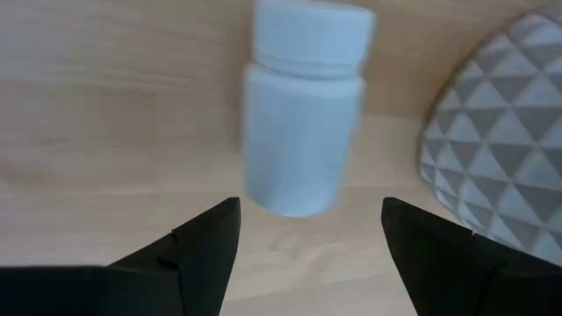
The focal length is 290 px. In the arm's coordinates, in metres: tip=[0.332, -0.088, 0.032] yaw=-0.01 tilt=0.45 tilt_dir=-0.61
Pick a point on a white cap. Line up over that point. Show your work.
White cap: pixel (313, 34)
Where the gripper would land: (309, 208)
Error right in the picture ≈ -0.002 m
Error up in the picture ≈ 0.062 m
Picture right, in the arm's axes = (cos(yaw), sin(yaw)) = (cos(-0.01), sin(-0.01)) = (1.000, -0.010)
Picture up, in the arm's axes = (-sin(yaw), cos(yaw)) = (0.010, 1.000)
Move = error right * picture right + error up * picture up = -0.002 * (1.000, -0.010) + 0.062 * (0.010, 1.000) = (-0.001, 0.062) m
Goal = tip + move = (0.332, -0.088) + (-0.001, 0.062) = (0.331, -0.026) m
Distance to move = sqrt((-0.001)^2 + 0.062^2) = 0.062 m
Lined up before moving (within 0.02 m)? 0.062 >= 0.02, so no
